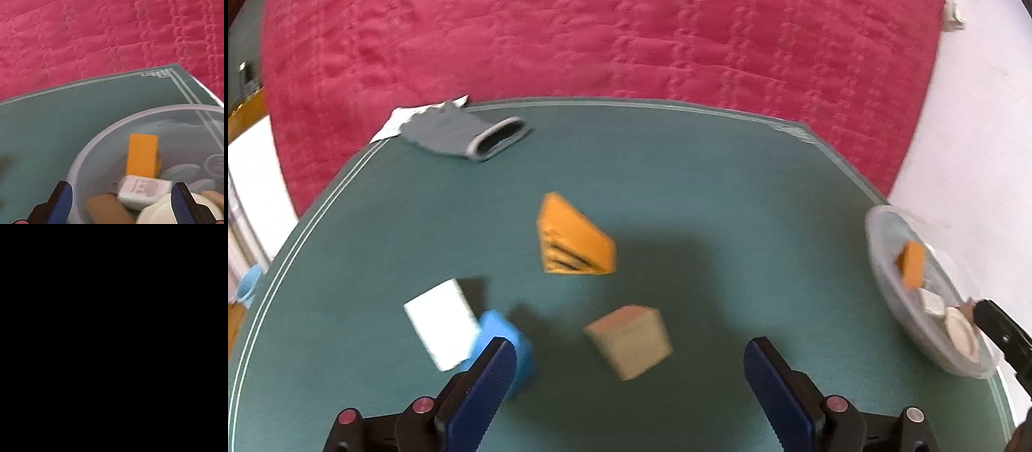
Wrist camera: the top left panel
what depth is point (57, 140) at
Use inches. 12.7
what depth is the white charger located at (141, 188) at
Use inches. 6.7
what depth is the tan bar located at (112, 222) at
Use inches. 5.8
what depth is the orange box located at (142, 155) at
Use inches. 8.0
